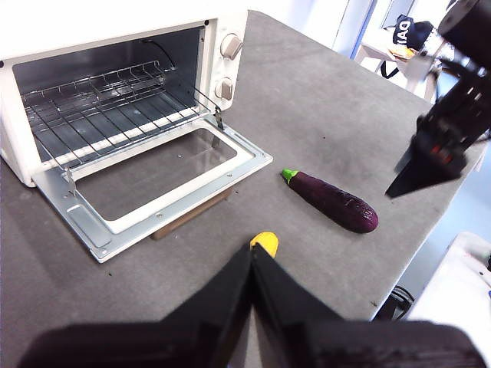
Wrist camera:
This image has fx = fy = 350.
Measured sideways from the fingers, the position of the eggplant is 0.138 metres right.
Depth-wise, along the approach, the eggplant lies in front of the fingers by 0.365 metres.
